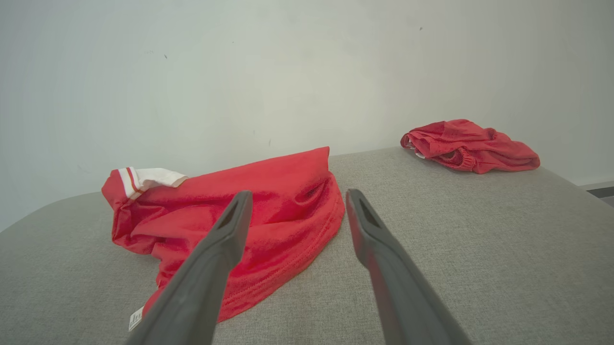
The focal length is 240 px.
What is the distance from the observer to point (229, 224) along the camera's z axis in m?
0.090

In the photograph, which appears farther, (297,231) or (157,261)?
(157,261)

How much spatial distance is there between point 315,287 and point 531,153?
364mm

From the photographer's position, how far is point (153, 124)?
0.610m

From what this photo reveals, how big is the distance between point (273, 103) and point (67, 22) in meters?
0.507

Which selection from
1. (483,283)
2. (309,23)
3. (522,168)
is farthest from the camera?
(309,23)

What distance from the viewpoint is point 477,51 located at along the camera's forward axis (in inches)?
20.23

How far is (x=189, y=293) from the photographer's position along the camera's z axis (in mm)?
61

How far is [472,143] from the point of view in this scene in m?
0.336

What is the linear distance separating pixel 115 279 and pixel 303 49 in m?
0.541

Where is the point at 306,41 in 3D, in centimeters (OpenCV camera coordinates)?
(-0.2, -33.3, 51.9)

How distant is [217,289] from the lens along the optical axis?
7.2cm

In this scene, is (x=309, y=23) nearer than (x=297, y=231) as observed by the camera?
No

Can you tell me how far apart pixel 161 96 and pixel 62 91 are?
0.882 ft

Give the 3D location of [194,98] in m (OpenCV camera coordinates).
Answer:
(-0.282, -0.229, 0.580)

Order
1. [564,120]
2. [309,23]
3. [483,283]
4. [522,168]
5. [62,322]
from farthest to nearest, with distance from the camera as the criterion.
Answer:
[564,120], [309,23], [522,168], [62,322], [483,283]

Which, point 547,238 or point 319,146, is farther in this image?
point 319,146

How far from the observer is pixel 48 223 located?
41.0 centimetres

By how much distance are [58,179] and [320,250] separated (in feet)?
2.962

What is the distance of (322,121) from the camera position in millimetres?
599

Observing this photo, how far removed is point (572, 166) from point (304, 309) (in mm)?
885

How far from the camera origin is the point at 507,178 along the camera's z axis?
32.1 cm

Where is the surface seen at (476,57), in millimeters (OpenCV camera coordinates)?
(385, -304, 520)
